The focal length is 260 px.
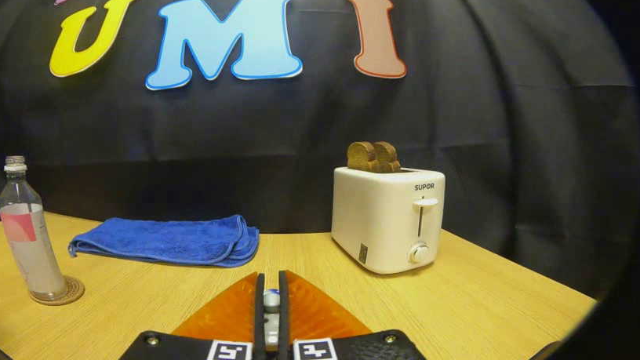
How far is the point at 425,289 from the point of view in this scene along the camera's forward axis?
29.4cm

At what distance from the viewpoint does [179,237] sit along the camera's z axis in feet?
1.284

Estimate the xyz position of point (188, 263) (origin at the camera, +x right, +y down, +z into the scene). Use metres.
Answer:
(-0.199, 0.154, 0.336)

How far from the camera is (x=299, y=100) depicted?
19.22 inches

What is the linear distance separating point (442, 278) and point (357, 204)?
0.192 metres

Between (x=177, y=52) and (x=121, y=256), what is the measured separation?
1.596 ft

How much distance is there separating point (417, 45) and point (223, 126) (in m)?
0.560

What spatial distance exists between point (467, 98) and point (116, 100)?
2.849 ft

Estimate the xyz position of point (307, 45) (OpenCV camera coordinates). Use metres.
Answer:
(-0.013, -0.335, 0.480)

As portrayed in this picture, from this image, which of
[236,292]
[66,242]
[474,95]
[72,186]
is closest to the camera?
[236,292]

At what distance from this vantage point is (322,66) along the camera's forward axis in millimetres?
492

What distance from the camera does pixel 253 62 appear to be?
1.488 feet

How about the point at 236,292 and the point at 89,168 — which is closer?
the point at 236,292

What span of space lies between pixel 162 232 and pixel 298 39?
21.44 inches

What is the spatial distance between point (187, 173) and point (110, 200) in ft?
0.743

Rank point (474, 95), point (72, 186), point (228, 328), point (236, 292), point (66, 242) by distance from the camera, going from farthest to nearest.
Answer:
1. point (474, 95)
2. point (72, 186)
3. point (66, 242)
4. point (236, 292)
5. point (228, 328)

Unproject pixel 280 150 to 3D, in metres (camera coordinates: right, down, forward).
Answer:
(-0.079, -0.068, 0.494)

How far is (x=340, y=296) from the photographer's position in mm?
293

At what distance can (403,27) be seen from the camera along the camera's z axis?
1.775ft

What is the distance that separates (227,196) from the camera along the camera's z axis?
491 millimetres

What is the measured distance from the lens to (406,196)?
1.028ft

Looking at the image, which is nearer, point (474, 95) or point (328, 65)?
point (328, 65)

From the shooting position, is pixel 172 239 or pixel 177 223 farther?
pixel 177 223
